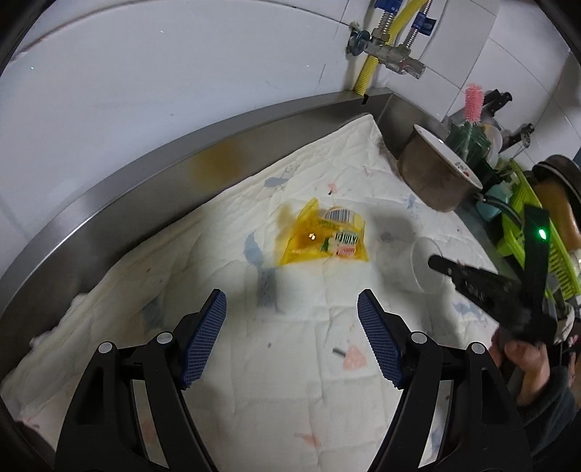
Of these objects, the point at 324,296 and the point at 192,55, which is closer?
the point at 192,55

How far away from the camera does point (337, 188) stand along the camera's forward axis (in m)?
0.317

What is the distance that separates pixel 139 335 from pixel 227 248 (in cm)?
12.4

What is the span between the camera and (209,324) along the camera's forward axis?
0.089 metres

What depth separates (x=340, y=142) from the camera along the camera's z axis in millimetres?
321

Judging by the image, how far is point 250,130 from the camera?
0.169m

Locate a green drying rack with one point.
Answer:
(560, 261)

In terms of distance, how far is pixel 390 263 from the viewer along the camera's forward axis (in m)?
0.264

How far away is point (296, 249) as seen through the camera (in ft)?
0.740

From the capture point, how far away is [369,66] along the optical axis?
0.271m

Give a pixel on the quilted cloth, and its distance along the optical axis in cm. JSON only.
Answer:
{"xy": [225, 417], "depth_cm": 13.2}

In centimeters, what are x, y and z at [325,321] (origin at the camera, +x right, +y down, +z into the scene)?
(3.2, 8.5, 20.4)

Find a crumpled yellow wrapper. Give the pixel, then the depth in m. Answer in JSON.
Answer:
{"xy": [325, 237], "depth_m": 0.210}

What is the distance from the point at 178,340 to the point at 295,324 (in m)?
0.139

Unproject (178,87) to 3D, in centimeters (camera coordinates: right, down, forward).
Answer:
(-7.6, -9.7, 11.0)

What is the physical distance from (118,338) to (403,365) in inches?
8.22

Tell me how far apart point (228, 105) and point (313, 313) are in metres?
0.203

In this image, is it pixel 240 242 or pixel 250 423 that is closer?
pixel 250 423

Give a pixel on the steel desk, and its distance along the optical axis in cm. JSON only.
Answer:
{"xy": [109, 196], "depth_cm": 10.0}

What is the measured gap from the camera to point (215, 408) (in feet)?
0.442

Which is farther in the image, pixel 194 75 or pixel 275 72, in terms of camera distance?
pixel 275 72
